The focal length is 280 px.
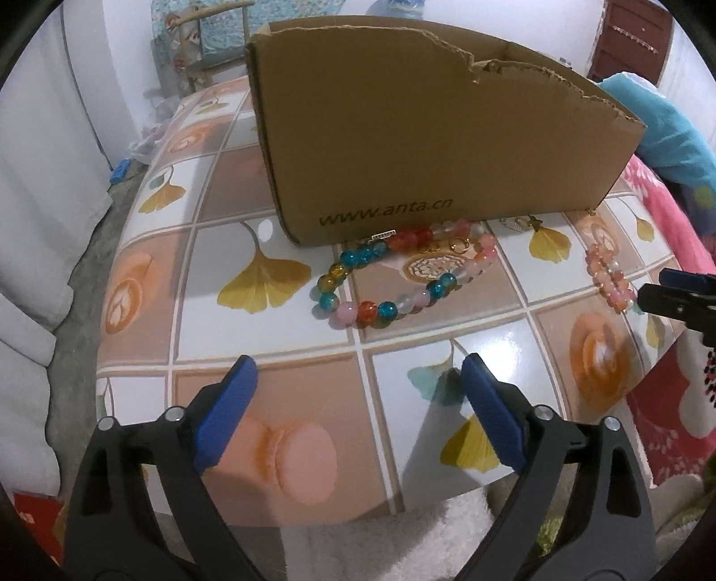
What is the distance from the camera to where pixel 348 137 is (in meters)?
0.10

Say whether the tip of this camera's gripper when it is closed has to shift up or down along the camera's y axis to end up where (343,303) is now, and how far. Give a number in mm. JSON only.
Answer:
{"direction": "up", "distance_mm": 25}

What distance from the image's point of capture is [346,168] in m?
0.12

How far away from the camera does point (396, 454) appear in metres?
0.10

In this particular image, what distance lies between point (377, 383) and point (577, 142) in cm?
19.4

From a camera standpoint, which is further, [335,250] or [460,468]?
[335,250]

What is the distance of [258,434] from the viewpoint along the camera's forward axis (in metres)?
0.10

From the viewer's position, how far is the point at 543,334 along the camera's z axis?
131 mm

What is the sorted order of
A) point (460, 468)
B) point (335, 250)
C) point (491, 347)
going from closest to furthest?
point (460, 468)
point (491, 347)
point (335, 250)

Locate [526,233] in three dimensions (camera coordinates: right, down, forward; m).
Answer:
(0.121, -0.038, 0.172)

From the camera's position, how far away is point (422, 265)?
15.3 centimetres

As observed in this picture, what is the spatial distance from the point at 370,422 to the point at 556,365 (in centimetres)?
10.7

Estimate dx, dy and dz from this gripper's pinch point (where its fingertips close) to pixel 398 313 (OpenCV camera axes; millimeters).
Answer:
(19, -21, 5)

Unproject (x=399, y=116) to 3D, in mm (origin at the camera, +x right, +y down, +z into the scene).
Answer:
(17, -72, 101)

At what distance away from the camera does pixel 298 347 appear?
0.12m

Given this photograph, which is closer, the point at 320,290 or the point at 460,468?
the point at 460,468

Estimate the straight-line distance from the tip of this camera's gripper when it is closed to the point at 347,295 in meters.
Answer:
0.03

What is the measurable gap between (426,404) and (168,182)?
26.4 centimetres

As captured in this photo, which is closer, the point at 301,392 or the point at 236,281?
the point at 301,392

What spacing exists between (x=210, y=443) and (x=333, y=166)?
0.12 m

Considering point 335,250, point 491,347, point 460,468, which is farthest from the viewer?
point 335,250

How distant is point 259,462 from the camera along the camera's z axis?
0.10 m

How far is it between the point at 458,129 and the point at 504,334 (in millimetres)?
107

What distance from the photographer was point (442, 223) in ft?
0.53

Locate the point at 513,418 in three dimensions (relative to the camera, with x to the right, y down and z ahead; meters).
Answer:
(0.047, 0.041, 0.067)

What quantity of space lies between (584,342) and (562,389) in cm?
3.9

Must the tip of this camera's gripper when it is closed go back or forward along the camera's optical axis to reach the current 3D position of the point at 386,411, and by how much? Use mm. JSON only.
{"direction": "back", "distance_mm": 20}
